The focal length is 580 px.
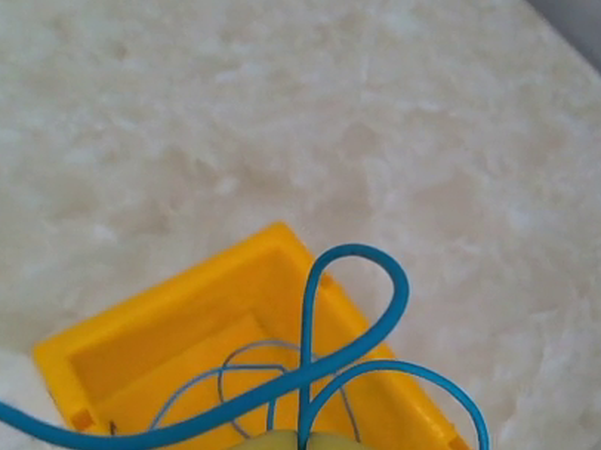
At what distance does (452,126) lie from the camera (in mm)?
439

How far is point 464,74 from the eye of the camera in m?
0.474

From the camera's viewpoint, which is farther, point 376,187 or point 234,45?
point 234,45

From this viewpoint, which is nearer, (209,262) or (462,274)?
(209,262)

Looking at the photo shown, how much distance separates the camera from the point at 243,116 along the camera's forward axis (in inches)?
15.70

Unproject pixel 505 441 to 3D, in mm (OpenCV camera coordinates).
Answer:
(113, 120, 316)

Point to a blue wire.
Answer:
(351, 250)

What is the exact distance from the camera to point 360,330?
24.7 cm

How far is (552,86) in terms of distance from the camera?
19.29 inches

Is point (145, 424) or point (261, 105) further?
point (261, 105)

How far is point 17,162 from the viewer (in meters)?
0.342

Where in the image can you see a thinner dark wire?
(262, 344)

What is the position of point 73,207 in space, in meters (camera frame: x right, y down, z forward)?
(-0.131, -0.010, 0.335)

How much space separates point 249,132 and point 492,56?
0.233m

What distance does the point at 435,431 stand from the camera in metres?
0.230

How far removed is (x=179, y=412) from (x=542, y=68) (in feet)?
1.342

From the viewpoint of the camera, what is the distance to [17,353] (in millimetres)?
285

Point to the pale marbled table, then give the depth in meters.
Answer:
(129,113), 0.379 meters

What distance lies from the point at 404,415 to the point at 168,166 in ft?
0.694

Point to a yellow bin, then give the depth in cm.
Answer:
(166, 293), 23.8 cm

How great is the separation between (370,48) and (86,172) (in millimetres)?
242
